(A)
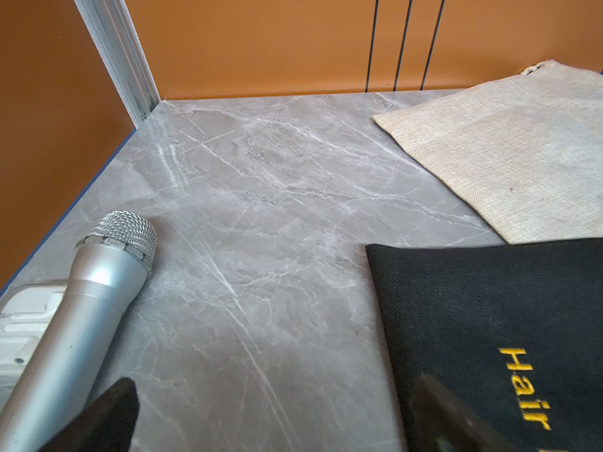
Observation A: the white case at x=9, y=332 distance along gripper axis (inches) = 2.9
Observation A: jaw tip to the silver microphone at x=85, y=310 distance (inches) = 5.2
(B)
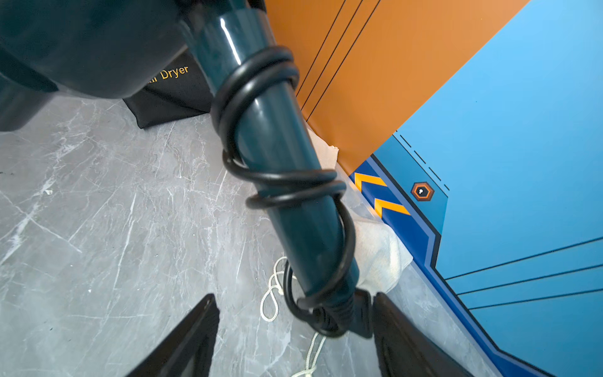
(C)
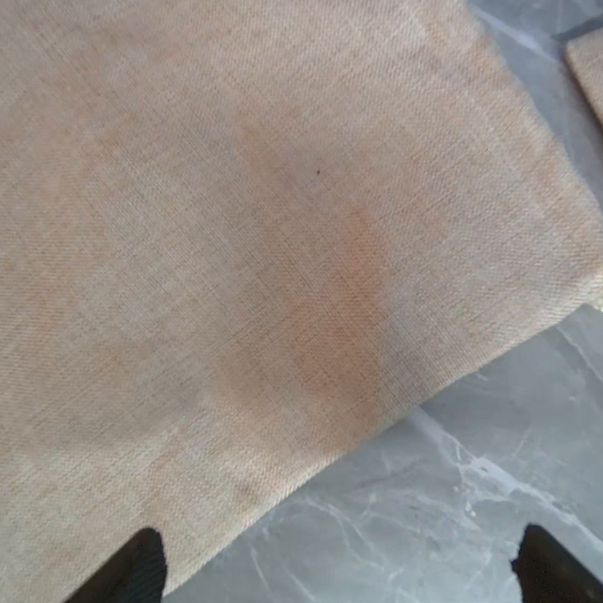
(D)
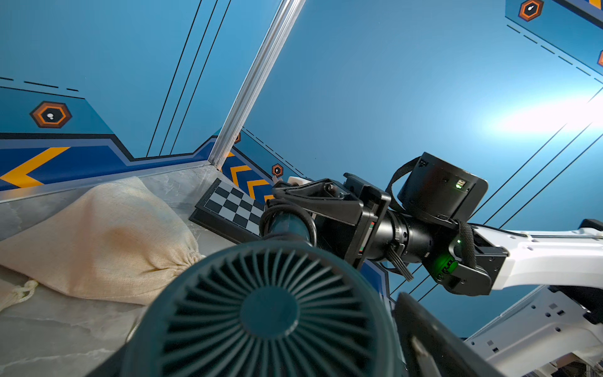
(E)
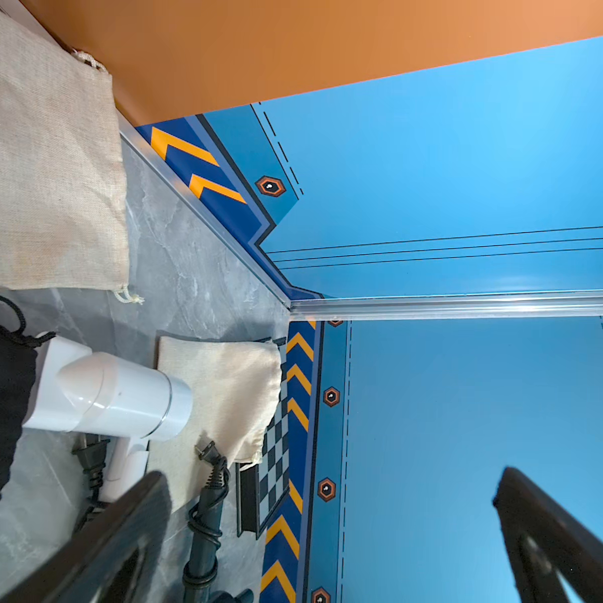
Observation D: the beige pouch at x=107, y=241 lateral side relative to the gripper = left
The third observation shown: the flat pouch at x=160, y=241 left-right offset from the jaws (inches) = left: 2.4
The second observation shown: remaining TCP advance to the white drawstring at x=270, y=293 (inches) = 6.3
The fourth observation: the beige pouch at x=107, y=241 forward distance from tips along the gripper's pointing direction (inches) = 5.9
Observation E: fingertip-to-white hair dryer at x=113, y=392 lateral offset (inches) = left: 7.6
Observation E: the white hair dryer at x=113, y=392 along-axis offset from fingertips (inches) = 6.5
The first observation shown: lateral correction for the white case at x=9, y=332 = left
